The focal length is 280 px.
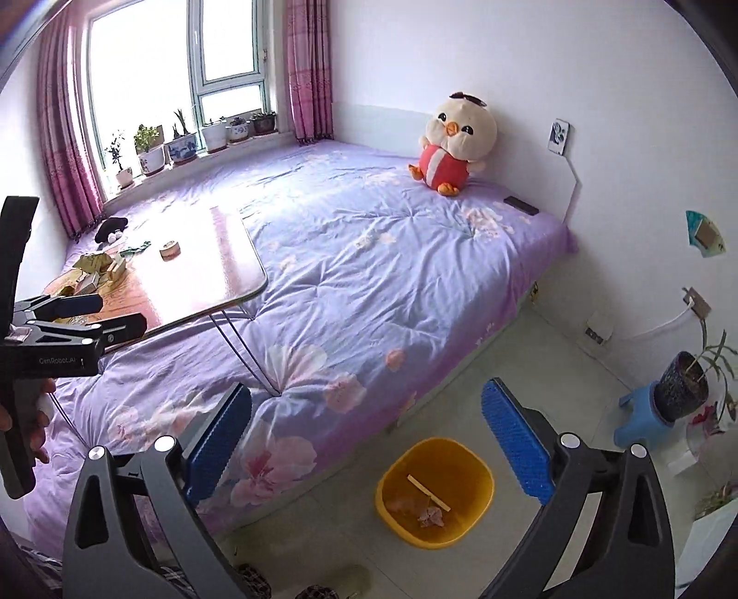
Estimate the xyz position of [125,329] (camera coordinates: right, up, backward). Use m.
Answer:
(-0.162, -0.018, -0.137)

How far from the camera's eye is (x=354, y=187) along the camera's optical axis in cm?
123.7

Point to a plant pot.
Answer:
[664, 406]

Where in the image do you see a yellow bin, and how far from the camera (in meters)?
(434,493), 0.604 meters

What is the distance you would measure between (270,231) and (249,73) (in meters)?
1.640

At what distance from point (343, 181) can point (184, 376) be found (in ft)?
3.848

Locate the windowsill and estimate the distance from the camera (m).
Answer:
(178, 170), 1.462 m

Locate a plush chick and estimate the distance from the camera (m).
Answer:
[452, 143], 1.002 m

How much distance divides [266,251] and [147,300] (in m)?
0.610

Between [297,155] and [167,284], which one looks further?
[297,155]

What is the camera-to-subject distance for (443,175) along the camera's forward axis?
111.1 cm

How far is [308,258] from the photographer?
2.713ft

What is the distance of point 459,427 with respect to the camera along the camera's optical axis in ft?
2.957

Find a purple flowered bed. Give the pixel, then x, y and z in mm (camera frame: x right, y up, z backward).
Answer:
(369, 258), at (4, 127, -809)

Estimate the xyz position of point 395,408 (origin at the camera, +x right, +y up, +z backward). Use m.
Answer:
(0.054, -0.210, -0.536)

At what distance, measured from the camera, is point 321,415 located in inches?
18.39

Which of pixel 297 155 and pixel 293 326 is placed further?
pixel 297 155

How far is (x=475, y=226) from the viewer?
0.952 m

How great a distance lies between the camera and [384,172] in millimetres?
1379

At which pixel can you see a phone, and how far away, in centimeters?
(521,205), 104.2 centimeters

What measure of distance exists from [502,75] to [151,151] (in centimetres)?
205.9

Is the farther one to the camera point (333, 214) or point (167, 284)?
point (333, 214)

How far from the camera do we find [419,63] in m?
1.111
